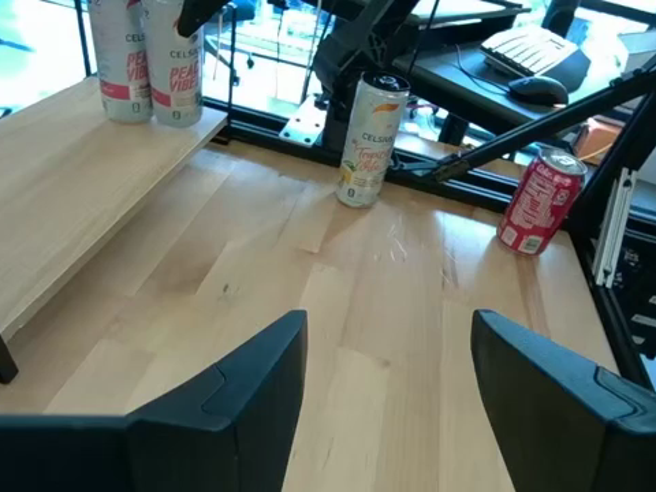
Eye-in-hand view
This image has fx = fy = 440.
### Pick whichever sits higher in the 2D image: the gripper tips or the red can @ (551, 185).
the red can @ (551, 185)

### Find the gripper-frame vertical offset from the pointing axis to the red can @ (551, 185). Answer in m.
down by 0.042 m

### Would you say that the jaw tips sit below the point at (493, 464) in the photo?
no

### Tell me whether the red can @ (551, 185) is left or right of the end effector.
right

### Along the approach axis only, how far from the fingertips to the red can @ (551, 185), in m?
0.386 m

